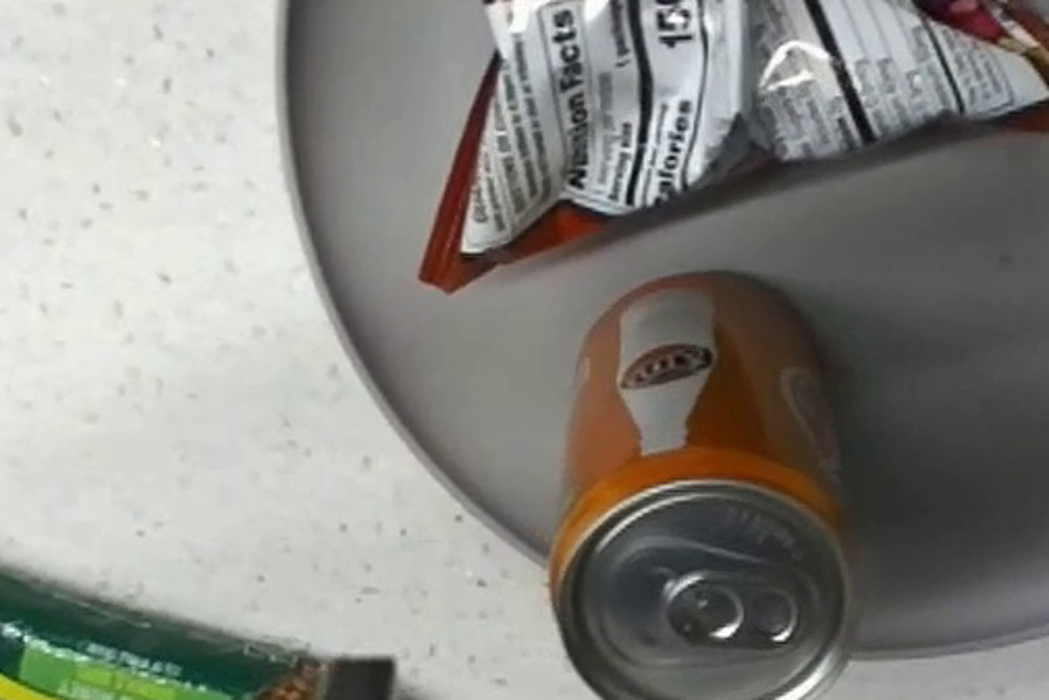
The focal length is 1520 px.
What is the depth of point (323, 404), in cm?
36.8
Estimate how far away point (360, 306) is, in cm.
35.1
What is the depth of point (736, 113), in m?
0.27
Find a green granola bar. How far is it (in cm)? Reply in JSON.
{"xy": [42, 667], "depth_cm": 37.7}
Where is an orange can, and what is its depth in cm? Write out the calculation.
Location: (698, 570)
Edges: (564, 518), (840, 488)
Apparent size = sqrt((840 - 564)**2 + (518 - 488)**2) = 278 px
Actual size ~ 4.9 cm
Depth = focal length * actual size / apparent size = 1520 * 4.9 / 278 = 26.8 cm
